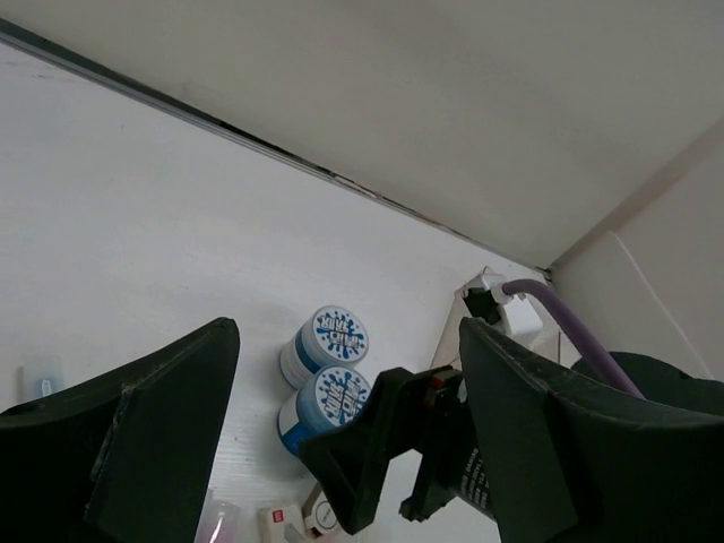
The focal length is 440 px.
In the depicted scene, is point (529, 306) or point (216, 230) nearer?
point (529, 306)

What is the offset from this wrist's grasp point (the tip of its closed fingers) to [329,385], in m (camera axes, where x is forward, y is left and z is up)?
(0.229, 0.024, -0.075)

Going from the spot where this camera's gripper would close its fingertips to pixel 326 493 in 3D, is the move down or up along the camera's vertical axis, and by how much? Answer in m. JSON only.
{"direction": "down", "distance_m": 0.120}

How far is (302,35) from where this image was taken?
560mm

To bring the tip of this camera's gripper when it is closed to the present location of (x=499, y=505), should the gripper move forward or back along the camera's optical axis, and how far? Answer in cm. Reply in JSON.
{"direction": "back", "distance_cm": 4.3}

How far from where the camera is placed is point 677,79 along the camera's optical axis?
2.223 feet

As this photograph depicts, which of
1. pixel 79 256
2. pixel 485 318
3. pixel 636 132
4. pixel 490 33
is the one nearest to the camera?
pixel 485 318

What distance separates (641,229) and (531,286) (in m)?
0.76

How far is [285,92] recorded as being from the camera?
61.5cm

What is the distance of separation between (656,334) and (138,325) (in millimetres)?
834

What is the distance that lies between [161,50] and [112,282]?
33.1 centimetres

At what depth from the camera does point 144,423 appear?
87 mm

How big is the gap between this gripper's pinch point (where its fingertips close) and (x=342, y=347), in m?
0.27

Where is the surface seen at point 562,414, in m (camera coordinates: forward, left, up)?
(0.072, -0.032, -0.022)

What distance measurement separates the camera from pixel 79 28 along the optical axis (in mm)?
523

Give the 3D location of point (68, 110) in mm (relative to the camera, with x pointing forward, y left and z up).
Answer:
(489, 331, 187)

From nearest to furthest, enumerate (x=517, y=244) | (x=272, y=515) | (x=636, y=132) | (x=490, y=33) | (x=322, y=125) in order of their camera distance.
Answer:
(x=272, y=515) < (x=490, y=33) < (x=322, y=125) < (x=636, y=132) < (x=517, y=244)

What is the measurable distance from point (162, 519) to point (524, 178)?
0.81 m

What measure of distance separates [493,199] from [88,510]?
82.2 centimetres

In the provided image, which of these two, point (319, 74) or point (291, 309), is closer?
point (291, 309)

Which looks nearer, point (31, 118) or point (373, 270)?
point (31, 118)

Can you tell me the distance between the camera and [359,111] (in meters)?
0.65

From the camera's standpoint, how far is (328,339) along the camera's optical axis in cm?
40.8

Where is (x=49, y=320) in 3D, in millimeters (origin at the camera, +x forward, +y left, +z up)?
(349, 251, -34)

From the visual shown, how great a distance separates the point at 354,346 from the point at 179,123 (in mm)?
391

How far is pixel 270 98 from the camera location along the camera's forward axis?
2.034 feet

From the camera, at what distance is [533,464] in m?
0.09
